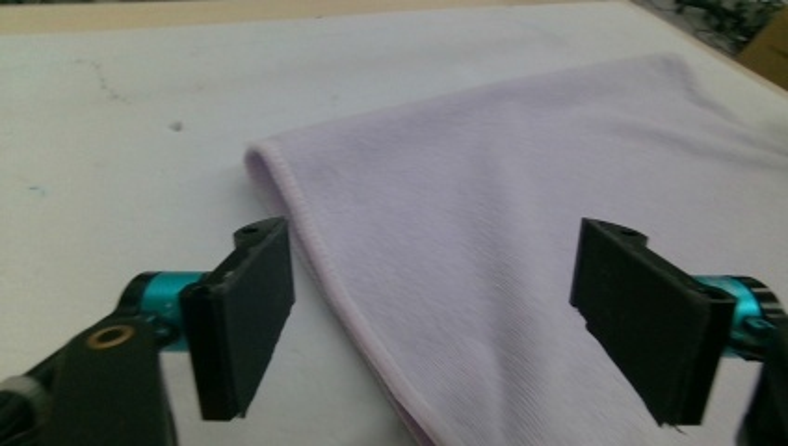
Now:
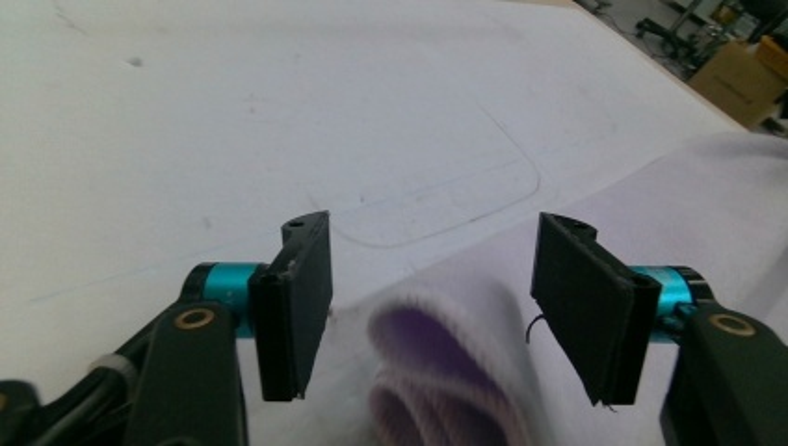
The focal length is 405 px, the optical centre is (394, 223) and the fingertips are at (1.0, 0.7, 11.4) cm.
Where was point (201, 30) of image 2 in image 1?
[238, 82]
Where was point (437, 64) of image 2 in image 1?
[478, 85]
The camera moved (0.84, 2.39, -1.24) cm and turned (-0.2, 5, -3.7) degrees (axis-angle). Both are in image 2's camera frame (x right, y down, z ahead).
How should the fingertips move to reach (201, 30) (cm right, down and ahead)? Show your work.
In image 1: (238, 82)
Lens distortion: small
With the camera's turn undone = (238, 82) rotated by (0.2, -5, 3.7) degrees = (206, 64)
Disparity in y = 64 − 30 = 34 px
Pixels from centre = 64 − 223 = -159 px
Depth = (focal length × move down − pixels from centre × move ahead) ÷ disparity = (405 × 2.39 − (-159) × (-1.24)) ÷ 34 = (967.95 − 197.16) ÷ 34 = 770.79 ÷ 34 = 22.7 cm
Right of the camera = (x − centre x) × depth ÷ focal length = (201 − 394) × 22.7 ÷ 405 = -10.8 cm
Down from the camera = (y − centre y) × depth ÷ focal length = (30 − 223) × 22.7 ÷ 405 = -10.8 cm
From the fingertips = (right, down, depth) − fingertips = (-10.8, -10.8, 22.7) − (1.0, 0.7, 11.4) = (-11.8, -11.5, 11.3) cm
Between the fingers? no
